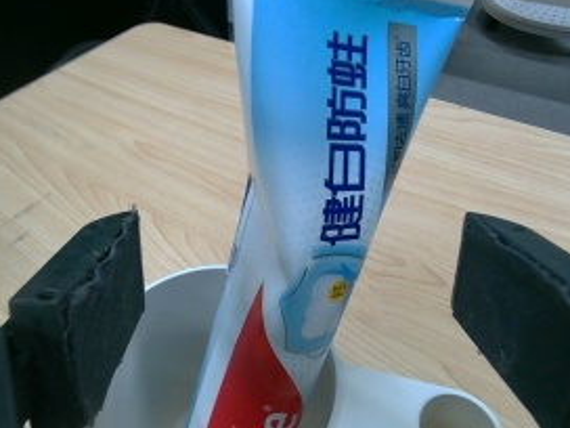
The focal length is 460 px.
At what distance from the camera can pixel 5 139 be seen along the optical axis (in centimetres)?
37.1

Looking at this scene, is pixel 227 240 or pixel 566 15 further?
pixel 566 15

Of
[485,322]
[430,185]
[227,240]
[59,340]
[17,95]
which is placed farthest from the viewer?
[17,95]

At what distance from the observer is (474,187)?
0.326 m

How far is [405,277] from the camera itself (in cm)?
27.2

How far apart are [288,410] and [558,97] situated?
1625 mm

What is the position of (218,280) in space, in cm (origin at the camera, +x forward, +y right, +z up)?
(16.1, -2.4, -2.3)

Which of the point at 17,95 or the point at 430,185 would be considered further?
the point at 17,95

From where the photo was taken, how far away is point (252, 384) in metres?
0.116

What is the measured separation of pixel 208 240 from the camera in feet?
0.962

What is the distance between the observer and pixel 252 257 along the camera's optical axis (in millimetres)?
90

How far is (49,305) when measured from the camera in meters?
0.062

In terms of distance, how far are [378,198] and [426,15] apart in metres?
0.046

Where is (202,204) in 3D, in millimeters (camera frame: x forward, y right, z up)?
(317, -58, 7)

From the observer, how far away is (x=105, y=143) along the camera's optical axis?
366mm

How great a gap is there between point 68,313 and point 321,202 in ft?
0.160

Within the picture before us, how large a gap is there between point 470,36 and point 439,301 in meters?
1.747

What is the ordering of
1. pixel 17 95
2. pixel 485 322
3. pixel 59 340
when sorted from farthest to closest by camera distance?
pixel 17 95
pixel 485 322
pixel 59 340

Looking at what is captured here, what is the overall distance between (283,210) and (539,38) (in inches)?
78.23

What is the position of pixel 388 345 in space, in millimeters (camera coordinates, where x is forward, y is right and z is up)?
(243, 54, -69)

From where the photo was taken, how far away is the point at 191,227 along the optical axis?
11.85 inches

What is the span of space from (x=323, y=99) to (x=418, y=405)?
8.5 centimetres

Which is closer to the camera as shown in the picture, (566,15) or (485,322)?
(485,322)
